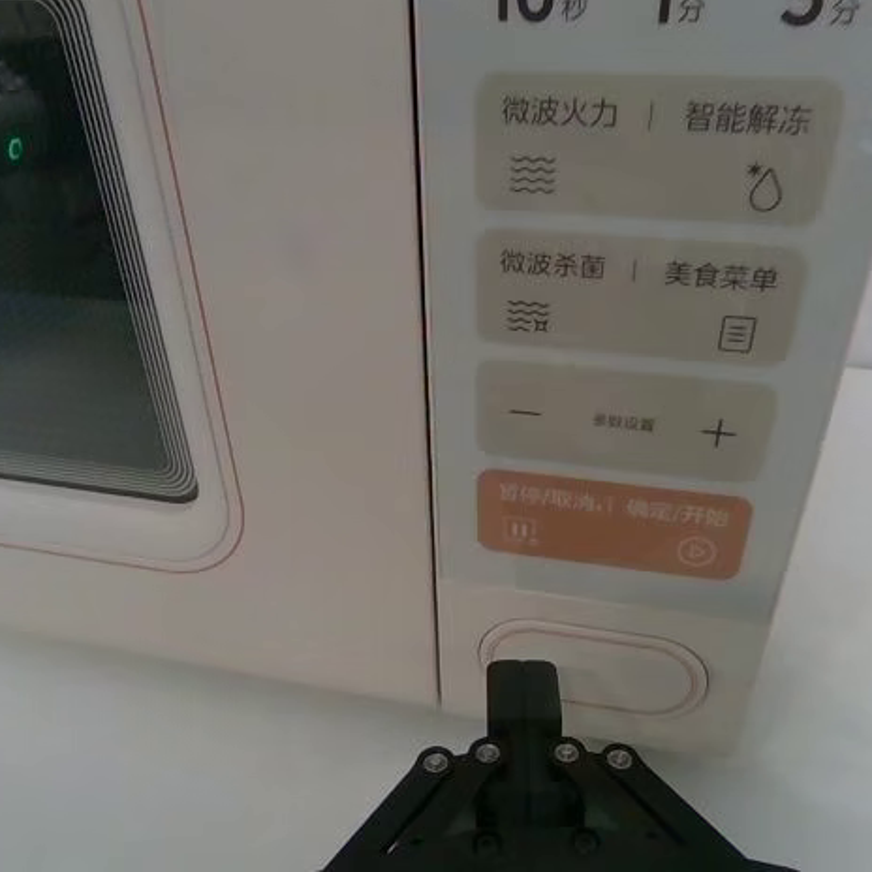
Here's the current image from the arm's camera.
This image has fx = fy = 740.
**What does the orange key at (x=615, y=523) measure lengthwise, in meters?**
0.059 m.

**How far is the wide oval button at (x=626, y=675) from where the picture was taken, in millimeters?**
187 mm.

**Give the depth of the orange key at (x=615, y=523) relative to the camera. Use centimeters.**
16.3 cm.

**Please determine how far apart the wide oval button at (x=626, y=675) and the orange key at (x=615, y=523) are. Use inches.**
1.9 in.

